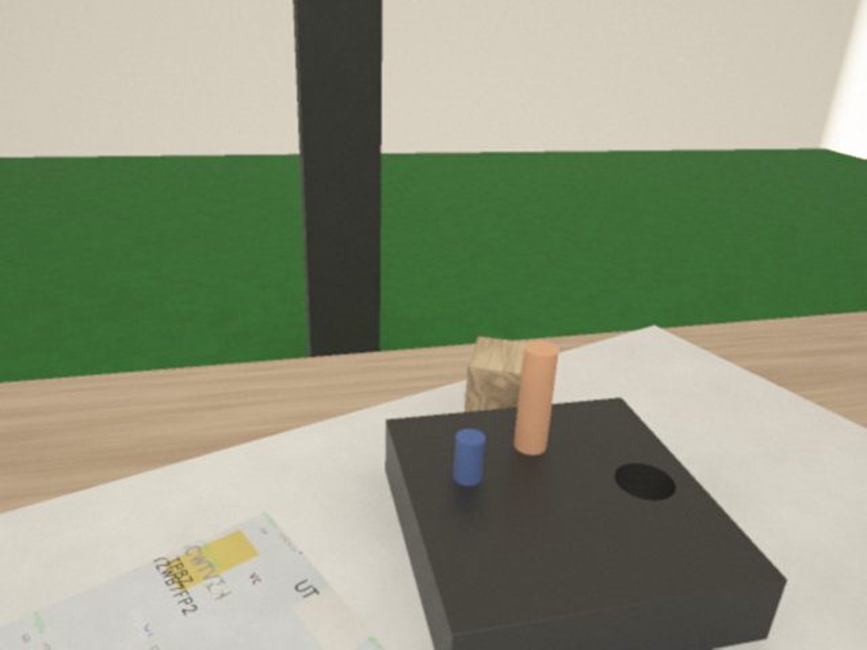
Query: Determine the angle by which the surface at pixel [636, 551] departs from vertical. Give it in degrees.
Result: 90 deg
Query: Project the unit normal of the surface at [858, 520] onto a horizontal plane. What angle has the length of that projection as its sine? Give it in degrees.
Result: 0 deg
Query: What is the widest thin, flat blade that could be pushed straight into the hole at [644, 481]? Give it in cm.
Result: 3.1 cm
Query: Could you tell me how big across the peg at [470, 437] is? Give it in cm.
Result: 1.4 cm
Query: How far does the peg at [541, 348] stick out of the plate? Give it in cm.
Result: 6.0 cm
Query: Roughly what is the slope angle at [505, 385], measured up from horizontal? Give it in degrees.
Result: 90 deg
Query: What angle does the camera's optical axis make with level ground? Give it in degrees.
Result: 25 deg
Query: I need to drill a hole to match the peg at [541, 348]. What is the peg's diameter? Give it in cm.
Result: 1.8 cm
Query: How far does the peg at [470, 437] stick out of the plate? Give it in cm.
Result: 2.4 cm
